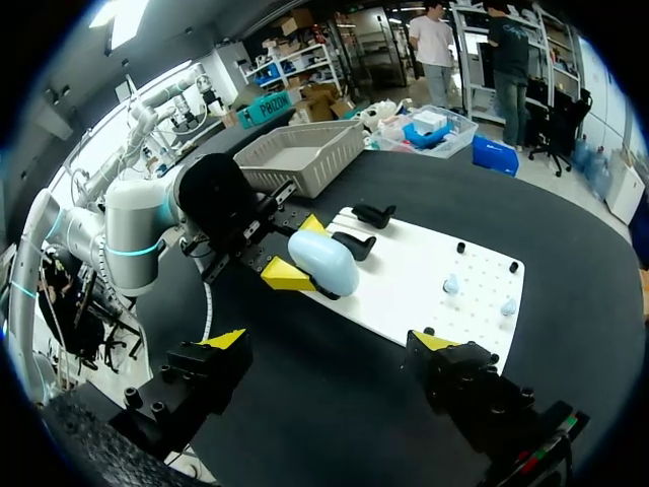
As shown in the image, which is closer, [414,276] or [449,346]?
[449,346]

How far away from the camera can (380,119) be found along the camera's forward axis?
885 millimetres

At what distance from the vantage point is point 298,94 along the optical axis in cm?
240.7

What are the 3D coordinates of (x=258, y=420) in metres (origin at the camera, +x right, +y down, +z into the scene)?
(-0.086, 0.201, 0.191)

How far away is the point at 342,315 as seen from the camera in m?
0.248

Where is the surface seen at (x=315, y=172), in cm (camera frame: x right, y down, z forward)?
(-2.5, -15.7, 38.8)

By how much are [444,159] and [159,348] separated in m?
0.719

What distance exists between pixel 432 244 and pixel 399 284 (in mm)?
76

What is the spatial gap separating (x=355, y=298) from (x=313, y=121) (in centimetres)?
278.7

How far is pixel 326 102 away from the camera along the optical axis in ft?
7.881

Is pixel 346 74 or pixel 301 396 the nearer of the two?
pixel 301 396

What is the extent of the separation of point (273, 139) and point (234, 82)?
483.1 cm

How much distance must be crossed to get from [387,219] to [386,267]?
70mm

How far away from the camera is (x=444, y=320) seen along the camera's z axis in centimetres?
20.1

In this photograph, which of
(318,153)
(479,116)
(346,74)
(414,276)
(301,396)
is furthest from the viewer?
(346,74)

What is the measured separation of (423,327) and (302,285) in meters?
0.142

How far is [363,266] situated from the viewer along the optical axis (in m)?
0.277

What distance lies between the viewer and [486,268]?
0.216 meters

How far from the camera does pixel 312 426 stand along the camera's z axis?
17.6 cm

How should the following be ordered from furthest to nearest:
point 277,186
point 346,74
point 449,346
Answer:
1. point 346,74
2. point 277,186
3. point 449,346

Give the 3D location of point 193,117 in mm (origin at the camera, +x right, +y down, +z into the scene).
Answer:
(-1218, -1236, 1333)

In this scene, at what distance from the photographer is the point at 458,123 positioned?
1.917 feet

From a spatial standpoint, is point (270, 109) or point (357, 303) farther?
point (270, 109)
